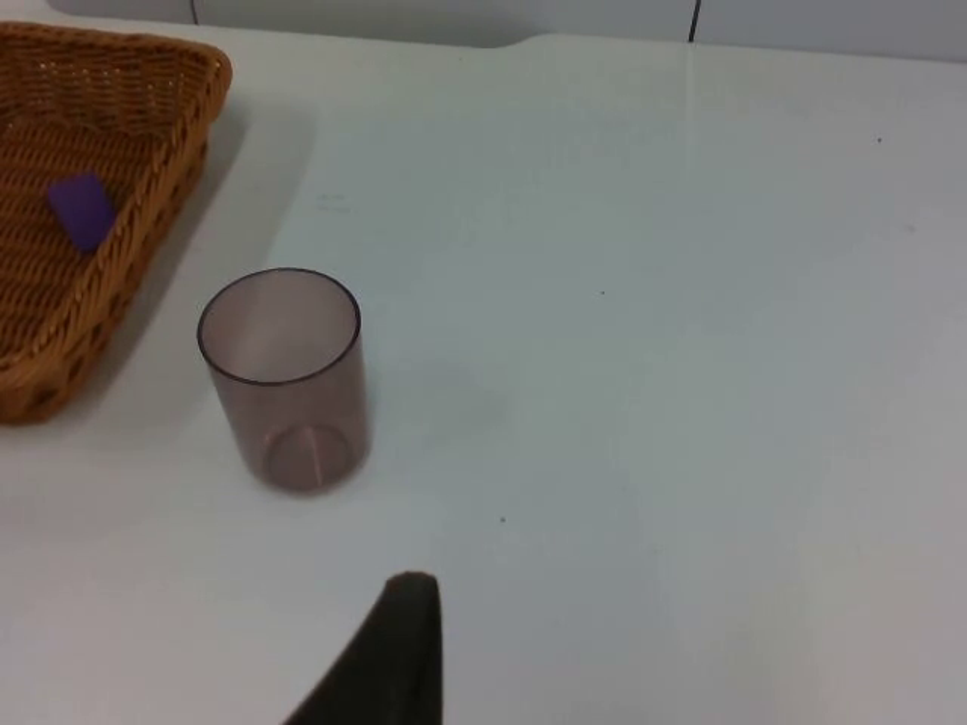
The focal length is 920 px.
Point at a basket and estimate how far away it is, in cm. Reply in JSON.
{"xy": [151, 227], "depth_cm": 50.8}
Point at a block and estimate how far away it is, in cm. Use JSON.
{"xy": [79, 210], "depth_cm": 52.6}
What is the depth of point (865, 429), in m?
0.486
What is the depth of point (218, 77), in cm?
57.7
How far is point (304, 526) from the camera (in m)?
0.440
